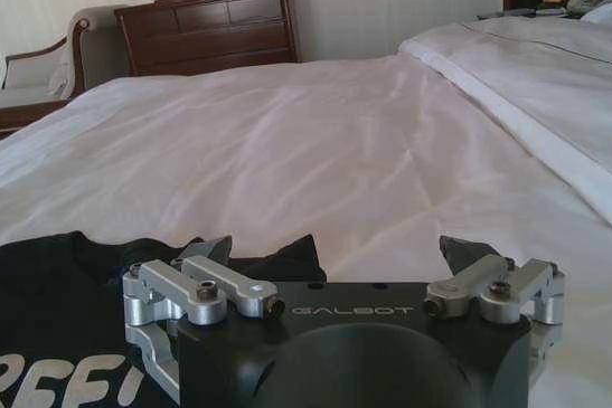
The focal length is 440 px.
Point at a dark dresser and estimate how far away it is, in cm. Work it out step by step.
Position in the image: (200, 34)
Opposite edges: (127, 42), (292, 21)
Span in pixels = √((292 − 127)² + (42 − 21)²) = 166 px
Physical span ≈ 112.0 cm
Depth = focal length × physical span ÷ span in pixels = 440 × 112.0 ÷ 166 = 296.9 cm
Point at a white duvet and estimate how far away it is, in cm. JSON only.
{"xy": [372, 157], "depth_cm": 62.1}
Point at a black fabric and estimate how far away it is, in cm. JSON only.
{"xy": [44, 297], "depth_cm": 42.3}
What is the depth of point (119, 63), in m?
3.150
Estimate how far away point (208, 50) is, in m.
2.936
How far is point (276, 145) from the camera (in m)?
0.696
